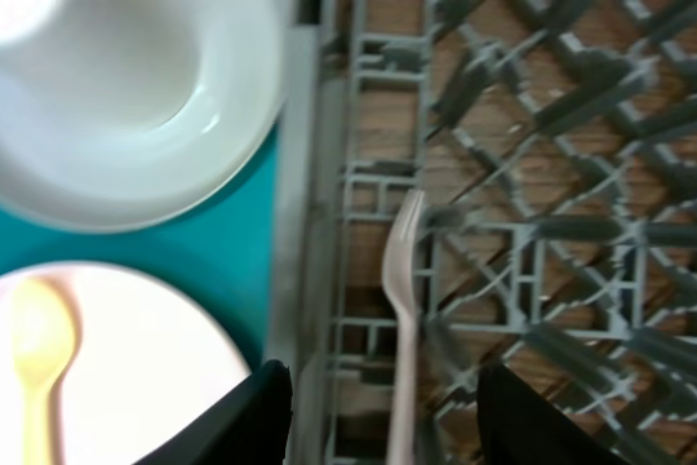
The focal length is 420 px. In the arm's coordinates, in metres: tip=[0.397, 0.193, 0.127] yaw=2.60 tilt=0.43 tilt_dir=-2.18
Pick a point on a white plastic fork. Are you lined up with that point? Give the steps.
White plastic fork: at (399, 277)
Going straight down, the gripper lands at: (375, 297)
Gap right in the picture: about 0.011 m
Gap up in the picture: about 0.013 m
Picture right, in the arm's axes = (cos(yaw), sin(yaw)) = (cos(2.60), sin(2.60)) = (-0.857, 0.516)
Picture up, in the arm's axes = (-sin(yaw), cos(yaw)) = (-0.516, -0.857)
Move = gap right * picture right + gap up * picture up = 0.011 * (-0.857, 0.516) + 0.013 * (-0.516, -0.857) = (-0.016, -0.005) m
Target = tip + move = (0.397, 0.193) + (-0.016, -0.005) = (0.381, 0.188) m
Length of the move = sqrt((-0.016)^2 + (-0.005)^2) = 0.017 m
Lined up (within 0.02 m)? 0.017 < 0.02, so yes
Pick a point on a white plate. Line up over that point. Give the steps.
White plate: at (158, 366)
Going straight down, the gripper lands at: (375, 297)
Gap right in the picture: about -0.113 m
Gap up in the picture: about -0.037 m
Picture right, in the arm's axes = (cos(yaw), sin(yaw)) = (cos(2.60), sin(2.60)) = (-0.857, 0.516)
Picture up, in the arm's axes = (-sin(yaw), cos(yaw)) = (-0.516, -0.857)
Move = gap right * picture right + gap up * picture up = -0.113 * (-0.857, 0.516) + (-0.037) * (-0.516, -0.857) = (0.116, -0.027) m
Target = tip + move = (0.397, 0.193) + (0.116, -0.027) = (0.513, 0.166) m
Length of the move = sqrt(0.116^2 + (-0.027)^2) = 0.119 m
Lined up to begin with (within 0.02 m)? 0.119 >= 0.02, so no
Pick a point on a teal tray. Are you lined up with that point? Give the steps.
Teal tray: at (207, 251)
Going straight down, the gripper lands at: (375, 297)
Gap right in the picture: about -0.089 m
Gap up in the picture: about 0.024 m
Picture right, in the arm's axes = (cos(yaw), sin(yaw)) = (cos(2.60), sin(2.60)) = (-0.857, 0.516)
Picture up, in the arm's axes = (-sin(yaw), cos(yaw)) = (-0.516, -0.857)
Move = gap right * picture right + gap up * picture up = -0.089 * (-0.857, 0.516) + 0.024 * (-0.516, -0.857) = (0.064, -0.066) m
Target = tip + move = (0.397, 0.193) + (0.064, -0.066) = (0.461, 0.127) m
Length of the move = sqrt(0.064^2 + (-0.066)^2) = 0.092 m
Lined up (within 0.02 m)? 0.092 >= 0.02, so no
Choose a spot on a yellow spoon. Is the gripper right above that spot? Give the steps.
Yellow spoon: at (43, 324)
Going straight down, the gripper lands at: (375, 297)
Gap right in the picture: about -0.168 m
Gap up in the picture: about -0.014 m
Picture right, in the arm's axes = (cos(yaw), sin(yaw)) = (cos(2.60), sin(2.60)) = (-0.857, 0.516)
Picture up, in the arm's axes = (-sin(yaw), cos(yaw)) = (-0.516, -0.857)
Move = gap right * picture right + gap up * picture up = -0.168 * (-0.857, 0.516) + (-0.014) * (-0.516, -0.857) = (0.151, -0.075) m
Target = tip + move = (0.397, 0.193) + (0.151, -0.075) = (0.548, 0.118) m
Length of the move = sqrt(0.151^2 + (-0.075)^2) = 0.169 m
Lined up (within 0.02 m)? 0.169 >= 0.02, so no
